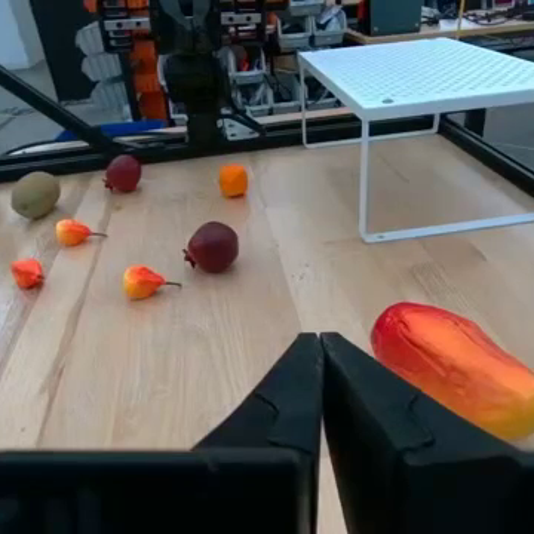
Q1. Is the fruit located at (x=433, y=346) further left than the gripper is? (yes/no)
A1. no

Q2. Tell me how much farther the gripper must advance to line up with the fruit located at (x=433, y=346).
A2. 15.3cm

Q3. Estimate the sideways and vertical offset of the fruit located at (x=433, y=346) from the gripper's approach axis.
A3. right 8.6cm / down 8.5cm

